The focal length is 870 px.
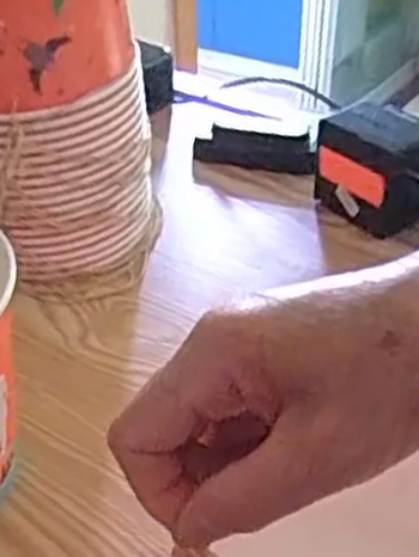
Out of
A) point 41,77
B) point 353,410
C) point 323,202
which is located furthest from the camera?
point 323,202

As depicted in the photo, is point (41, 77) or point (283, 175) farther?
point (283, 175)

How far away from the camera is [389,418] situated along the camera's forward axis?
9.86 inches

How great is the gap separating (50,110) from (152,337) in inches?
6.35

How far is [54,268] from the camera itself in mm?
634

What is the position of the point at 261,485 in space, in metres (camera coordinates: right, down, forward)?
(0.016, 0.062, 0.256)

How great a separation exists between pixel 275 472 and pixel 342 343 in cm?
4.3

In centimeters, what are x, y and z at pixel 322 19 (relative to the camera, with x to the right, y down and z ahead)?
(27.6, -64.4, 238.9)

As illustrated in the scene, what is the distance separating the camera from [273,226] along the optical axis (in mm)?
701

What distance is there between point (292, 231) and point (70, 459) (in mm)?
282

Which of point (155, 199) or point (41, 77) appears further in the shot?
point (155, 199)

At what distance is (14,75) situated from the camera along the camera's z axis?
0.560 meters

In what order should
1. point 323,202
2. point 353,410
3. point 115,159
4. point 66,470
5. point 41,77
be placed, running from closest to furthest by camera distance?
point 353,410 → point 66,470 → point 41,77 → point 115,159 → point 323,202

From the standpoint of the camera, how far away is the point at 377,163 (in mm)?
659

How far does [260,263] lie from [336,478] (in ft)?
1.349

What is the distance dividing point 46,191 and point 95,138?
4.9 cm

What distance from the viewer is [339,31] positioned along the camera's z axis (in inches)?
91.65

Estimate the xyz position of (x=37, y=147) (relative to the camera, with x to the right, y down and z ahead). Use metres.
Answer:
(-0.113, -0.085, 0.580)

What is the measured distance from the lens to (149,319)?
60.4cm

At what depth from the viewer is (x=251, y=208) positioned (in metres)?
0.724

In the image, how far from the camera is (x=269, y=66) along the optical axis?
8.889 feet

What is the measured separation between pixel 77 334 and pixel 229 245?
151 mm

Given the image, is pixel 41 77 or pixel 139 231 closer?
pixel 41 77
